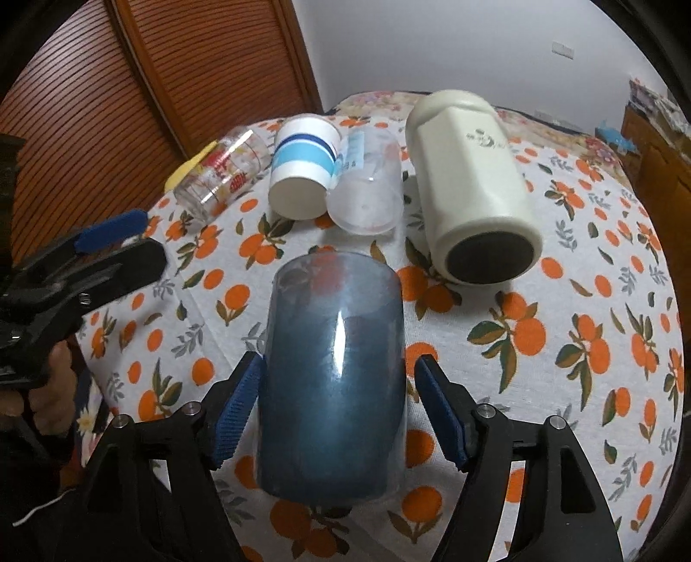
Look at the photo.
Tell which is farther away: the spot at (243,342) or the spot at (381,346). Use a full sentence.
From the camera's viewpoint, the farther of the spot at (243,342) and the spot at (381,346) is the spot at (243,342).

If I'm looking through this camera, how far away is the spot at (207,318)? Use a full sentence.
The distance between the lens and the spot at (207,318) is 188mm.

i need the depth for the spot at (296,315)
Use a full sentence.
The spot at (296,315) has a depth from the camera of 100mm.

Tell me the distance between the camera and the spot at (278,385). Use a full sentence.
The camera is separated from the spot at (278,385) by 91mm.

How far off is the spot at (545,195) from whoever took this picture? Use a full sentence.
The camera's distance to the spot at (545,195) comes out to 194mm.

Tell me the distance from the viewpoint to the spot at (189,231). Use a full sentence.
The spot at (189,231) is at a depth of 259mm.

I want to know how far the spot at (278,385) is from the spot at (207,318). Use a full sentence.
Going straight from the spot at (278,385) to the spot at (207,318) covers 125mm.

